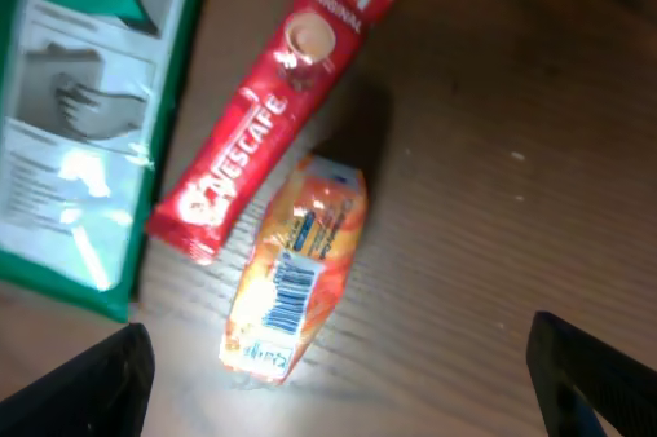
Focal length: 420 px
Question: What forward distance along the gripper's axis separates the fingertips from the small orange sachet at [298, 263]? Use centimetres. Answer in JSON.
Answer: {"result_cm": 4.4}

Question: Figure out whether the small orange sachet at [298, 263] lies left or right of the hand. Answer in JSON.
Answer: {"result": "left"}

